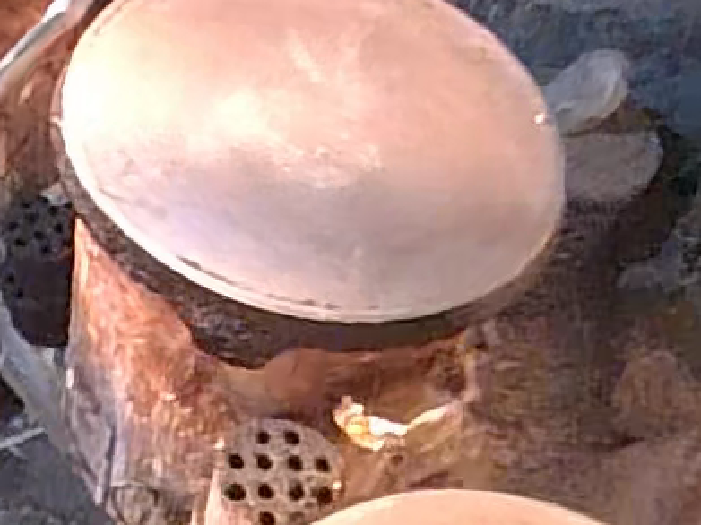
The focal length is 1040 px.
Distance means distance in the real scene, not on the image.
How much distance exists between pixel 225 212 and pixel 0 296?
59.8 cm

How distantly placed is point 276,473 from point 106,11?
389 millimetres

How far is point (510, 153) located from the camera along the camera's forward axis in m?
0.82

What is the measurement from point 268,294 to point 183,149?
0.448ft

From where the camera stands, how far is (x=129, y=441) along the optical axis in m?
0.95

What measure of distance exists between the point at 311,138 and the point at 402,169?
0.07 metres

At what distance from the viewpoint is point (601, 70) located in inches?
60.62

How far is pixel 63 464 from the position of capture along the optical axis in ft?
4.87

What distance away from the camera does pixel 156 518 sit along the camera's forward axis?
3.292 feet

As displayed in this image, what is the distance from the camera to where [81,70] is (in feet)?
2.57

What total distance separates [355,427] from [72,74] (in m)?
0.35

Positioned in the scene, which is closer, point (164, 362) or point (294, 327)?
point (294, 327)

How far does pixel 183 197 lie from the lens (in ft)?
2.39

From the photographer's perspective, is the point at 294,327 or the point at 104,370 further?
the point at 104,370

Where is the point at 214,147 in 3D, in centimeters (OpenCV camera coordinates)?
(-10.1, -8.5, 76.5)

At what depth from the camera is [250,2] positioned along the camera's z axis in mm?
855

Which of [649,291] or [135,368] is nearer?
[135,368]

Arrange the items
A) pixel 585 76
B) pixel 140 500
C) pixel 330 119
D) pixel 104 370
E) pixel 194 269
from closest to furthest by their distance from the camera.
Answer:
pixel 194 269, pixel 330 119, pixel 104 370, pixel 140 500, pixel 585 76

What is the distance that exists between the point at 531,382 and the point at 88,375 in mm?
1032

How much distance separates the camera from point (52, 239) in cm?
108.7

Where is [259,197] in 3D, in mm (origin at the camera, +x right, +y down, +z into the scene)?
(-66, -46, 742)

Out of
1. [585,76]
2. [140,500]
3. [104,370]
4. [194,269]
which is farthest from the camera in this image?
[585,76]

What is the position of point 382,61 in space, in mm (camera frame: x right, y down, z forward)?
(24, -162, 849)
